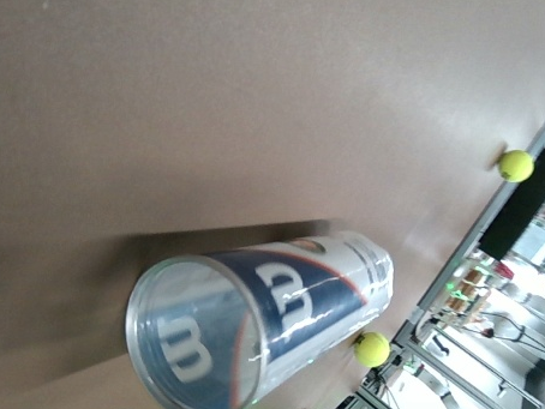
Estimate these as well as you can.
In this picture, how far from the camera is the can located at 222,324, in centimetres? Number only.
22.2
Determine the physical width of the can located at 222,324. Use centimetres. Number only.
7.0
